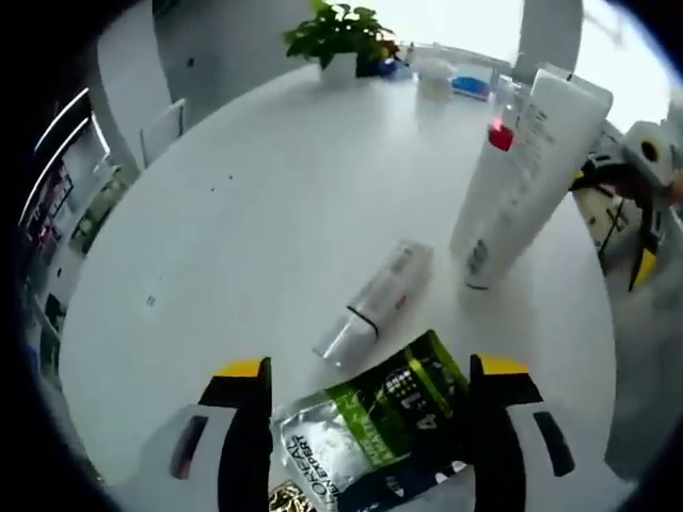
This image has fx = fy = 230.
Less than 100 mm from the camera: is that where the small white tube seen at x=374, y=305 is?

No.

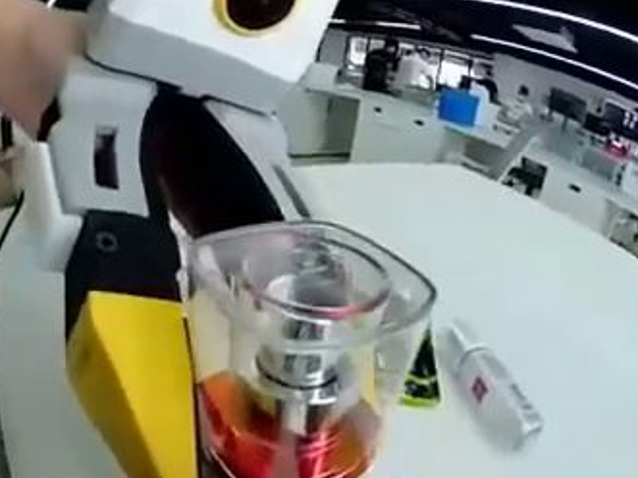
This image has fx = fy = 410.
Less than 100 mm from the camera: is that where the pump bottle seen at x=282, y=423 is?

Yes.

